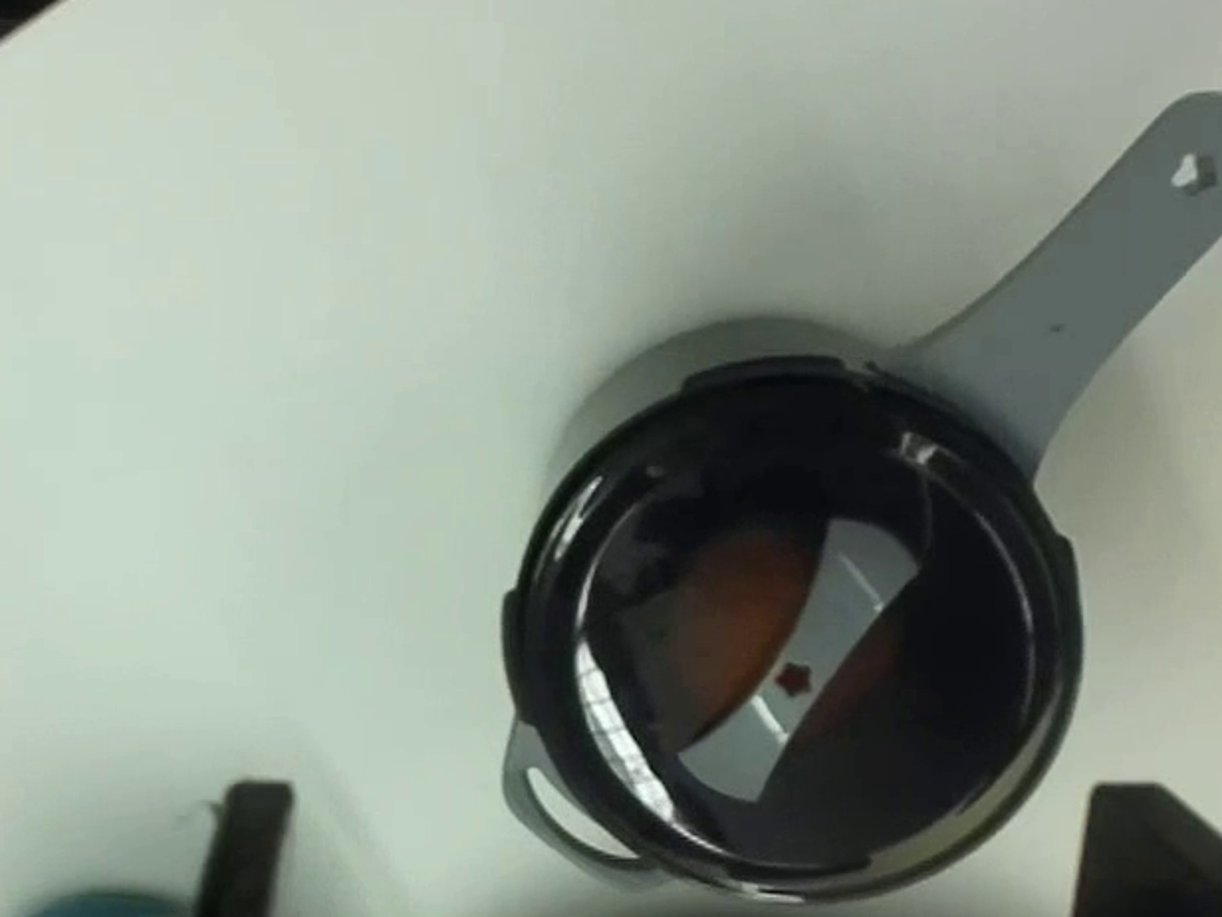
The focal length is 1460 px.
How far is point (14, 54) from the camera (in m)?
0.37
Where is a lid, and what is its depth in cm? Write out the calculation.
Position in the image: (794, 614)
Endpoints: (557, 491), (1033, 777)
Size in pixels = √((1033 − 557)² + (777 − 491)²) = 555 px
True size ≈ 11.7 cm
Depth = focal length × true size ÷ size in pixels = 1460 × 11.7 ÷ 555 = 30.8 cm
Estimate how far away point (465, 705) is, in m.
0.42
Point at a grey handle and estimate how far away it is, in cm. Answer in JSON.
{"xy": [625, 872], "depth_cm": 35.3}
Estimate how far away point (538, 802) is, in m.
0.35
